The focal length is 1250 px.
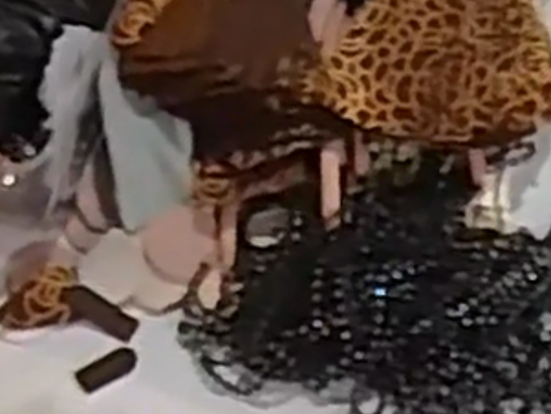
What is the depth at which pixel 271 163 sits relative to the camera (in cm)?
55.4

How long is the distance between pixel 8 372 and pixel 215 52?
168 mm

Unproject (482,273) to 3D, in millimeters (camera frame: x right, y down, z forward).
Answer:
(88, 28, 527)

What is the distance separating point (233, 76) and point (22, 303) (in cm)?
14.0

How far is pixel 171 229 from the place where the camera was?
0.57 m

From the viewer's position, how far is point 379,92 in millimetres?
545

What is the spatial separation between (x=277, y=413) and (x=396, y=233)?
3.72 inches

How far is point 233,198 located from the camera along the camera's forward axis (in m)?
0.56

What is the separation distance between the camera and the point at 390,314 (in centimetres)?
52.1

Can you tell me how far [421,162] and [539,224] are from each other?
0.204 feet

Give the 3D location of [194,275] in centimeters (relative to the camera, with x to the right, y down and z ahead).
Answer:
(-3.7, 3.1, 56.6)

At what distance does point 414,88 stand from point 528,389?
0.454 ft

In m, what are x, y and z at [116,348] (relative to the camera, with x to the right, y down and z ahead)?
(-0.071, 0.063, 0.555)

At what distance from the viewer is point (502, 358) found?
0.53 metres

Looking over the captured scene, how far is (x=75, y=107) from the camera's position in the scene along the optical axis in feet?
1.85

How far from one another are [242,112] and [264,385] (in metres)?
0.12

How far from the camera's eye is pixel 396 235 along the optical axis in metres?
0.55

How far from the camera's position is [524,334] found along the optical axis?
0.54 meters
